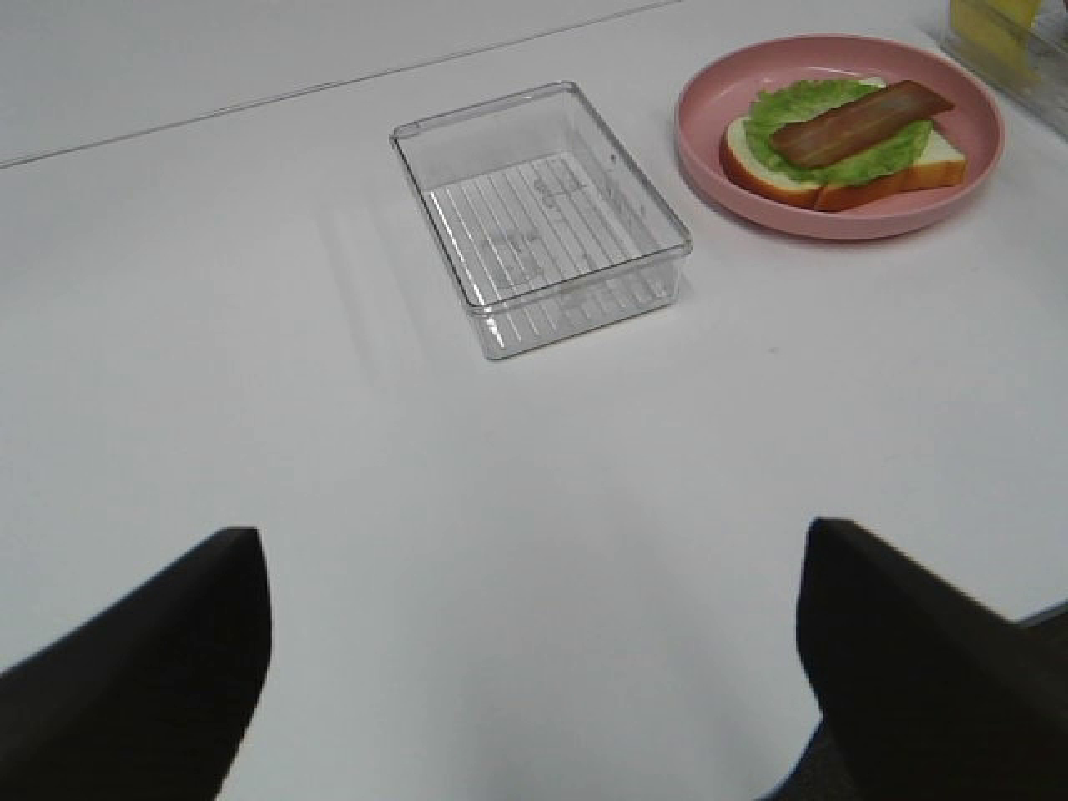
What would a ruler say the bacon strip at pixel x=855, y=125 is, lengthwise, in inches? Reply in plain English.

The longest visible dimension of the bacon strip at pixel x=855, y=125 is 4.6 inches.

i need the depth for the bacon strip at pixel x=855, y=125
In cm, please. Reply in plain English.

In this image, the depth of the bacon strip at pixel x=855, y=125 is roughly 54.2 centimeters.

